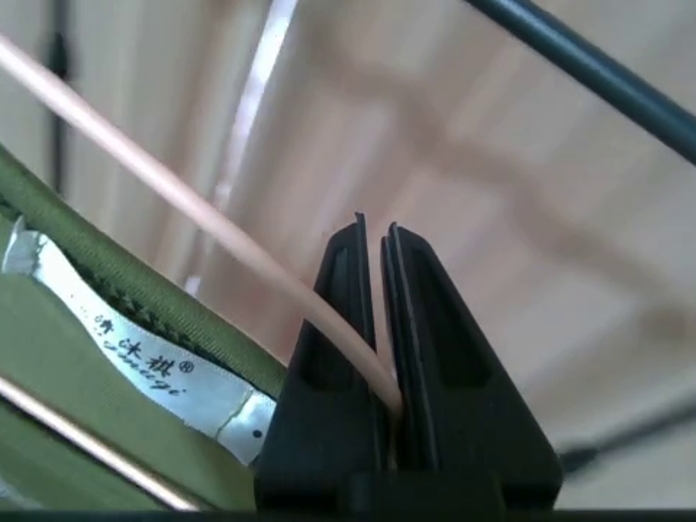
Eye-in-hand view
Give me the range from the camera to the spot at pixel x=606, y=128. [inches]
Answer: about 22 in
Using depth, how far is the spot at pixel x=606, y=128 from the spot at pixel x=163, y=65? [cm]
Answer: about 60 cm
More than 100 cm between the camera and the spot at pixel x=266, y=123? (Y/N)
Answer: N
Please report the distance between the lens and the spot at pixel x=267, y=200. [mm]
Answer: about 825 mm
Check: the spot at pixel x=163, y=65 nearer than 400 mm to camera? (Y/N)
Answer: N
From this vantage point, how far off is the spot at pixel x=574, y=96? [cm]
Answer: about 54 cm
